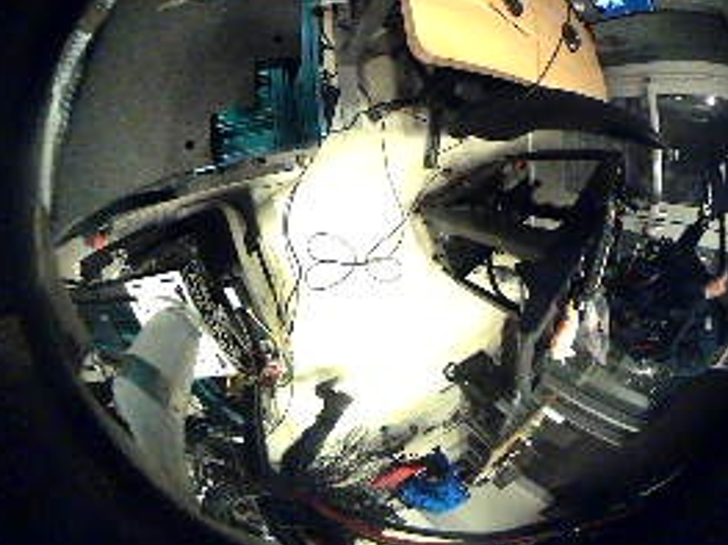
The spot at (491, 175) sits 93.0 centimetres from the camera.
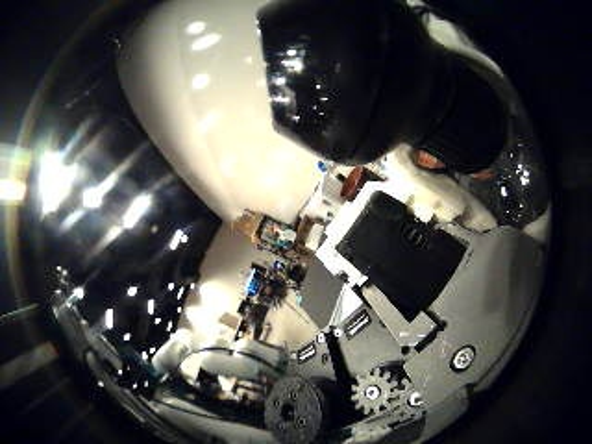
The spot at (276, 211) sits 225.5 centimetres from the camera.
